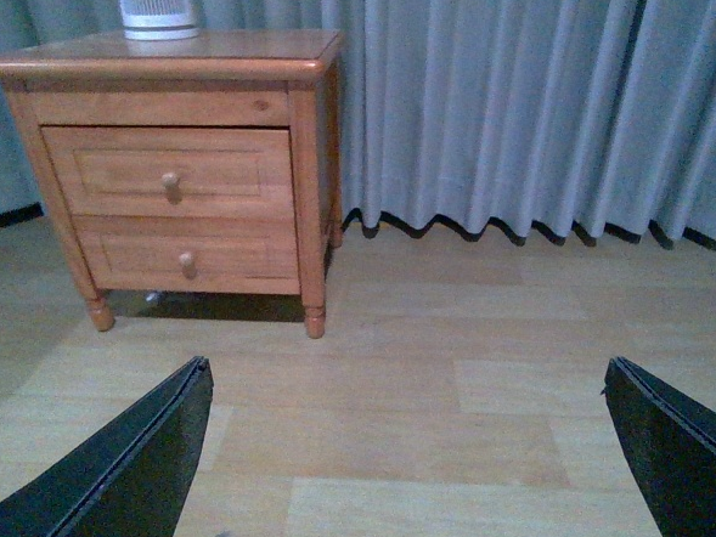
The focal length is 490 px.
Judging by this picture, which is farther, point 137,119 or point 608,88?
point 608,88

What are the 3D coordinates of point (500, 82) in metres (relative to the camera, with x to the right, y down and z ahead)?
(0.297, -0.390, 1.000)

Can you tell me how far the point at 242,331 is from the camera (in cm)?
96.2

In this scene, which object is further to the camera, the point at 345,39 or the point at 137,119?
the point at 345,39

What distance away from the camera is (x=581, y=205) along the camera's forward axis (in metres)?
1.21

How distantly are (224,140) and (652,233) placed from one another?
1186 mm

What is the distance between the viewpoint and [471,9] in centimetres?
94.9

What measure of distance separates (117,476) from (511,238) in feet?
4.32

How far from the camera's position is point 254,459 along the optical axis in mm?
710

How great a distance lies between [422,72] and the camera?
1009 millimetres

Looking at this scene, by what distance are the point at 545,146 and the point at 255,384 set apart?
2.607 feet

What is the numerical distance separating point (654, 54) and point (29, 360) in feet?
4.44

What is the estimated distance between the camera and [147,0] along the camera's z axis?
76.6 cm

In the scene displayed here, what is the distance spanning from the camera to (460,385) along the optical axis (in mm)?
844

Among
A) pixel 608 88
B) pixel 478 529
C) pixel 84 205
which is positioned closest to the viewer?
pixel 478 529

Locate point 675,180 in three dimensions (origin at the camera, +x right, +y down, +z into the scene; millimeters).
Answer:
(765, -212, 1142)

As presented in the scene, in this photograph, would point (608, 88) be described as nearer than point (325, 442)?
No

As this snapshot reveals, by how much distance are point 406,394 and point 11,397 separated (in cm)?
65.5

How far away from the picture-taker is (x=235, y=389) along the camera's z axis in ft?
2.74

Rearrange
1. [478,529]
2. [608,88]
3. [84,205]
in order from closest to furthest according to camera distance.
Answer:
[478,529]
[84,205]
[608,88]

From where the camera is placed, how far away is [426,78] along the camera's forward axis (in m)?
1.00

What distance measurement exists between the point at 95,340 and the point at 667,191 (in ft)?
4.34

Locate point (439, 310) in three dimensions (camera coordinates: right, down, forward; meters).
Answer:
(0.175, 0.090, 1.039)
